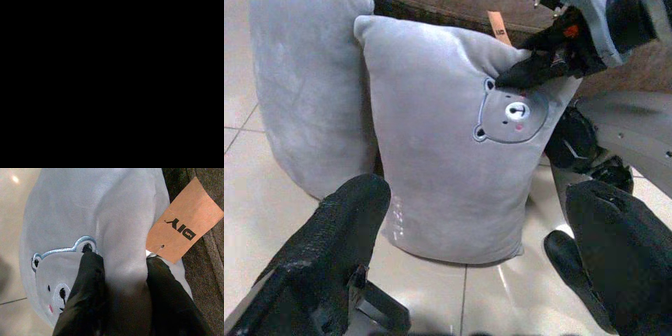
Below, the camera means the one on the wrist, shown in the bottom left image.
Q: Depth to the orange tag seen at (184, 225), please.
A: About 4.0 inches
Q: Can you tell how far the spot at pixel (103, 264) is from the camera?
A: About 3.2 inches
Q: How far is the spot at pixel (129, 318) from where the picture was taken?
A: About 2.5 inches
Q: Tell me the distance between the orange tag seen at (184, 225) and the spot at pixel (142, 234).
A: About 1.8 inches
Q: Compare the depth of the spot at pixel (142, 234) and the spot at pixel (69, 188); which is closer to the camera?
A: The spot at pixel (142, 234)
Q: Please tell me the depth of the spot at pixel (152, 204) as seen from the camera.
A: About 3.4 inches
